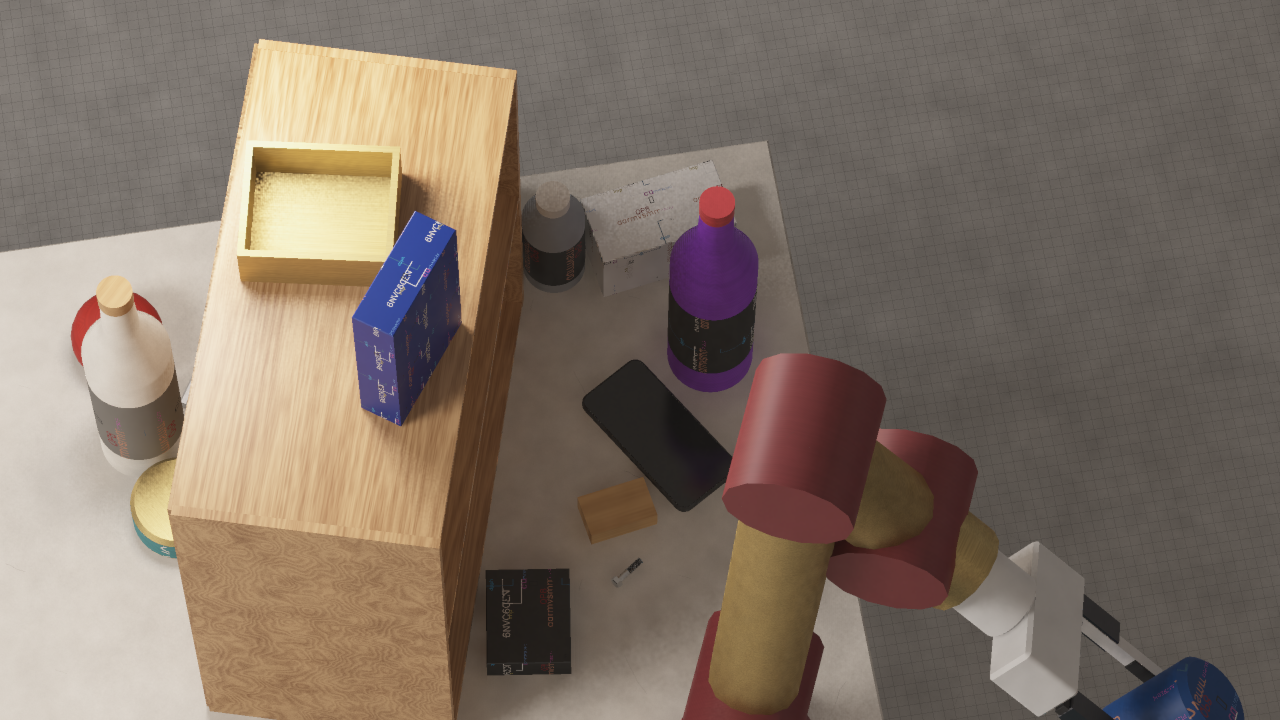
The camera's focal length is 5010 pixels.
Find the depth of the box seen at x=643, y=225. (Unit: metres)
Its depth is about 4.42 metres.

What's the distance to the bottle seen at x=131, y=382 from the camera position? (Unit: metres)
Approximately 4.22 metres.

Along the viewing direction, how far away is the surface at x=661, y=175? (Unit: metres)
I'd estimate 4.44 metres.

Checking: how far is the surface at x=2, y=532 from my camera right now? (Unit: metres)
The camera is 4.37 metres from the surface at x=2, y=532.

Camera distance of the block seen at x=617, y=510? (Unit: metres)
The depth is 4.36 metres.

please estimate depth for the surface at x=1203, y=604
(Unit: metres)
Depth: 5.24 metres.

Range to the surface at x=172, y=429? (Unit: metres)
Looks like 4.34 metres.

